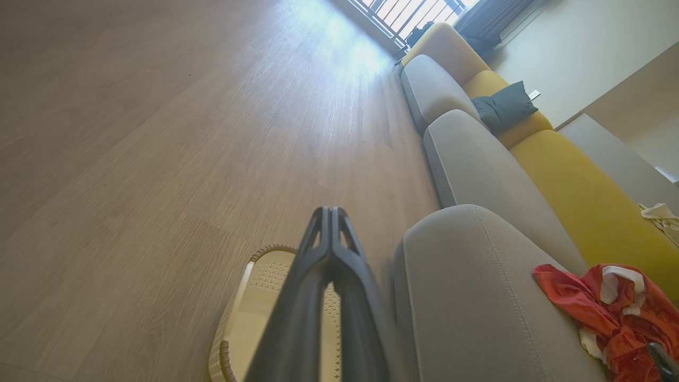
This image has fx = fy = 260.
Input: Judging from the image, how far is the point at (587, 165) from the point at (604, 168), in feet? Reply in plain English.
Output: Looks like 0.7 ft.
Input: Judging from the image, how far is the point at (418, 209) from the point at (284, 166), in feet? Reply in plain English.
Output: Looks like 2.3 ft.
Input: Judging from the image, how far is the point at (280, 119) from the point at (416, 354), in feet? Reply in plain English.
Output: Looks like 2.8 ft.
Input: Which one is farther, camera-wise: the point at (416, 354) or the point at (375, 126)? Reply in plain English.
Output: The point at (375, 126) sits farther back.
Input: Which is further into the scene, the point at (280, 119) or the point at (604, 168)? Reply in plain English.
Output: That would be the point at (604, 168).
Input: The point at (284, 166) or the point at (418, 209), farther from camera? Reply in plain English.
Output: The point at (418, 209) is the more distant one.
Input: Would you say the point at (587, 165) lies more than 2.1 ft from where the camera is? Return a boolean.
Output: True
